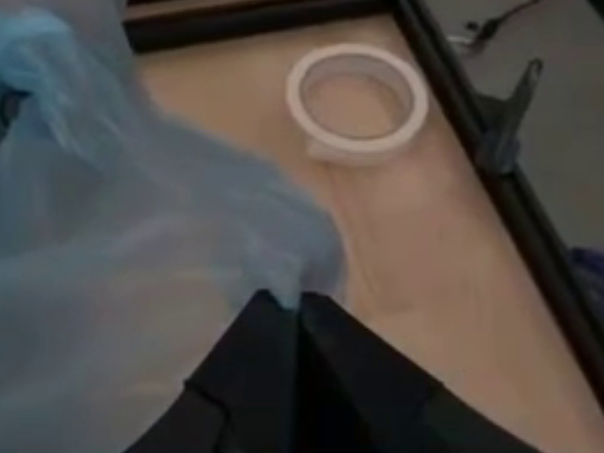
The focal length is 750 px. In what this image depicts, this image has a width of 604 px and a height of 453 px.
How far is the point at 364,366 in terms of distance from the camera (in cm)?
8.1

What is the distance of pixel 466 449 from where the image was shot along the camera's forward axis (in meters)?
0.065

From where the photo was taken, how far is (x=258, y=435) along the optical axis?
66 millimetres

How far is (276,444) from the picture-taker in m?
0.065

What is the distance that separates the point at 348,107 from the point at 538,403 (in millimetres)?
237

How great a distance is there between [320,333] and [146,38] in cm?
50.8

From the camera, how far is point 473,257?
19.79 inches

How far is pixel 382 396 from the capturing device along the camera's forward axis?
2.93 inches

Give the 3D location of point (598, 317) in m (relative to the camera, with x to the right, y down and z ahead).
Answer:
(0.173, 0.054, 0.470)

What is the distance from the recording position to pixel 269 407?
0.071 metres

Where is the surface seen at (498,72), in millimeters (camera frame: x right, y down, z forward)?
(409, -326, 1641)

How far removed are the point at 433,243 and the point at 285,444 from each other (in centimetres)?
44.7

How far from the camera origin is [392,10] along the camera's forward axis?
0.606 m

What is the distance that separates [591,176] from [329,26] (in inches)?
41.78

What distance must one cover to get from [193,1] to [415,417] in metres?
0.561

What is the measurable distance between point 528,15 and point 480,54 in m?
0.184

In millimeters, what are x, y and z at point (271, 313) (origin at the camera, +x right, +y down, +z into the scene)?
(-4, 11, 96)

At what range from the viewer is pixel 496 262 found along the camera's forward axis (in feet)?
1.649
